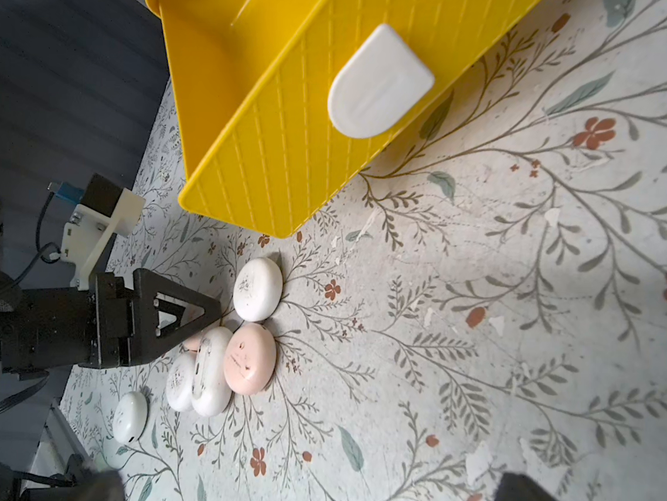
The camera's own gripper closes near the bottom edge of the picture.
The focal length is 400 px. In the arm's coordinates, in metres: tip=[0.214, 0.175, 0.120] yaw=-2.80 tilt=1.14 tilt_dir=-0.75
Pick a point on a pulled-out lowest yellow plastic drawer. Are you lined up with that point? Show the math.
Pulled-out lowest yellow plastic drawer: at (269, 1)
Going straight down, the gripper lands at: (505, 494)
Offset right in the picture ~ -0.068 m
Offset up in the picture ~ 0.290 m
Picture right, in the arm's axes = (cos(yaw), sin(yaw)) = (cos(-2.80), sin(-2.80)) = (-0.942, -0.335)
Picture up, in the arm's axes = (-sin(yaw), cos(yaw)) = (0.335, -0.942)
Move = offset right * picture right + offset up * picture up = -0.068 * (-0.942, -0.335) + 0.290 * (0.335, -0.942) = (0.161, -0.250) m
Goal = tip + move = (0.214, 0.175) + (0.161, -0.250) = (0.375, -0.075) m
Distance to move = sqrt(0.161**2 + (-0.250)**2) = 0.297 m
Lined up (within 0.02 m)? 0.297 >= 0.02, so no
